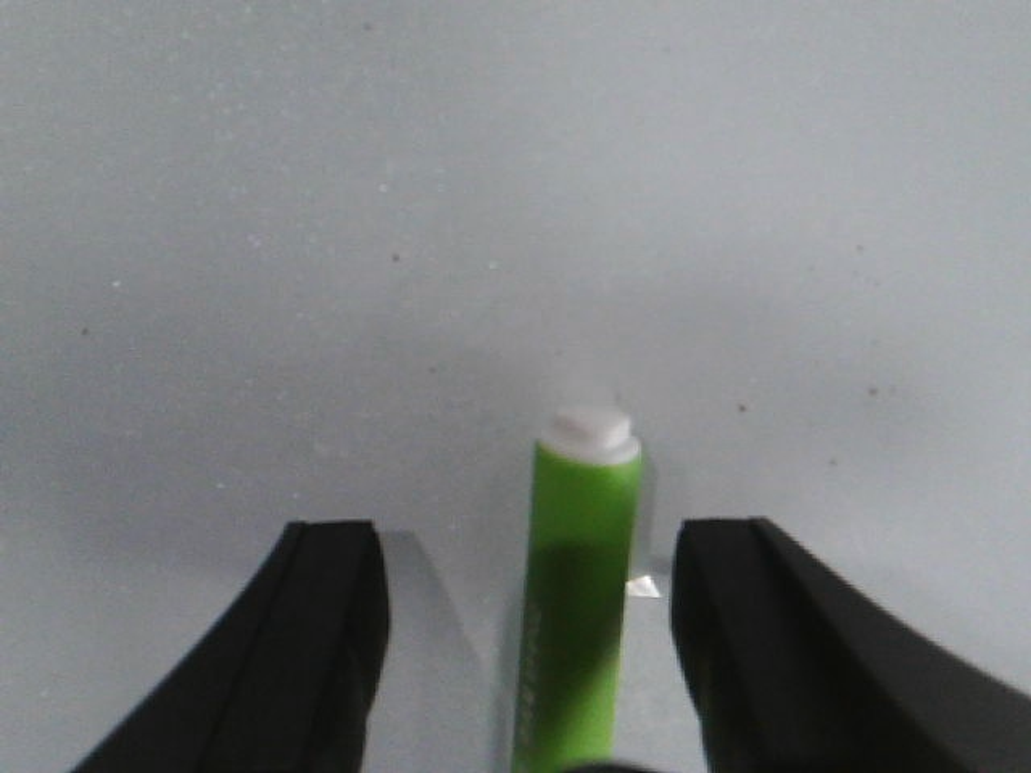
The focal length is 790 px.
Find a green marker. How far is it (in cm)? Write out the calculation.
Pixel: (588, 451)
Opposite edges: (526, 588), (624, 595)
Span in pixels = sqrt((624 - 526)**2 + (595 - 588)**2) = 98 px
True span ~ 1.5 cm
Depth = focal length * true span / span in pixels = 790 * 1.5 / 98 = 12.1 cm
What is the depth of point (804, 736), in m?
0.08
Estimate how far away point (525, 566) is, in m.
0.12
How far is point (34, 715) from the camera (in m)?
0.13
